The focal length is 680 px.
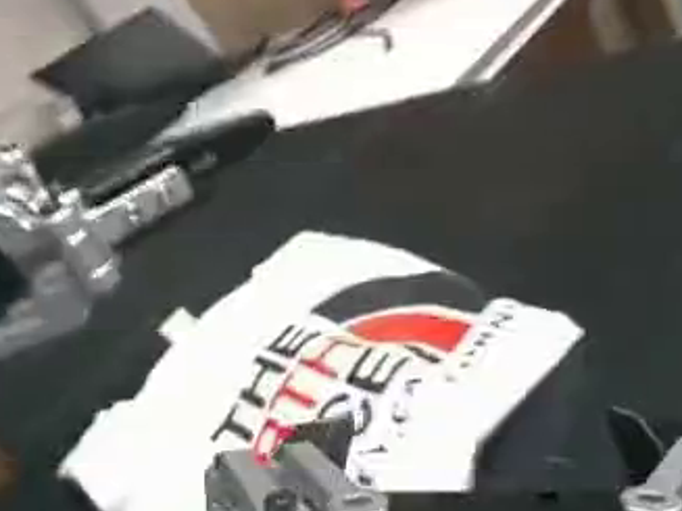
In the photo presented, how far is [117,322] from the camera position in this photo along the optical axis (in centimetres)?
72.9

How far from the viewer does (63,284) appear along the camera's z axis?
8.40 inches

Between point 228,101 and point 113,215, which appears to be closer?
point 113,215

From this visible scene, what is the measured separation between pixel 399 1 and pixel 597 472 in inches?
55.49

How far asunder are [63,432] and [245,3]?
65.57 inches

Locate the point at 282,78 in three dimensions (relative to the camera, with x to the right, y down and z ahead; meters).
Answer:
(-0.111, -0.357, 1.413)

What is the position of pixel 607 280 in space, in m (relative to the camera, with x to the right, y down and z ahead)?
(0.150, 0.014, 0.364)

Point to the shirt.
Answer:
(386, 359)

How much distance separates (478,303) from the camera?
1.318 feet

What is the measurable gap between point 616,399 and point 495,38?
0.709 meters

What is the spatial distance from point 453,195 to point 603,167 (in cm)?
13.4

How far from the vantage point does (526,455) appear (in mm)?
299

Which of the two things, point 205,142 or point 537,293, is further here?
point 537,293

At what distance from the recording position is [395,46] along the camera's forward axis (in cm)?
114.8

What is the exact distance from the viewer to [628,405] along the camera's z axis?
0.286m

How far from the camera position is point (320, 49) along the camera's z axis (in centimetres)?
144.2

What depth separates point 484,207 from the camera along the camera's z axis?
1.681 ft

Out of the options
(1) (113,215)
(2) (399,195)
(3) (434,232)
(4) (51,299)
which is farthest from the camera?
(2) (399,195)
